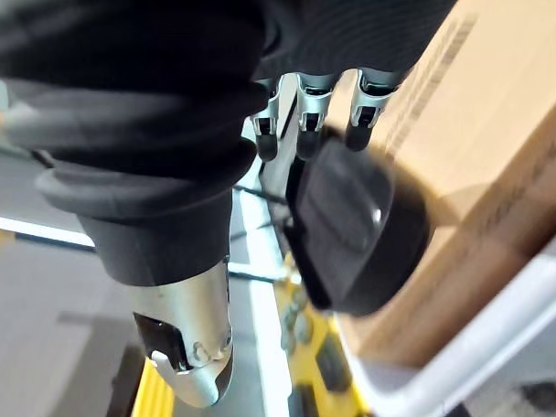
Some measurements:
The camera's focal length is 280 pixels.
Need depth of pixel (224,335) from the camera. ~7.8 cm
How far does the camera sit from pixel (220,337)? ~7.7 cm
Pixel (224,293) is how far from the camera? ~7.4 cm
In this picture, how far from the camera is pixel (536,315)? ~15.5 cm
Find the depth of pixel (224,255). ~7.2 cm
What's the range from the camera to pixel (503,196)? ~15.7 cm
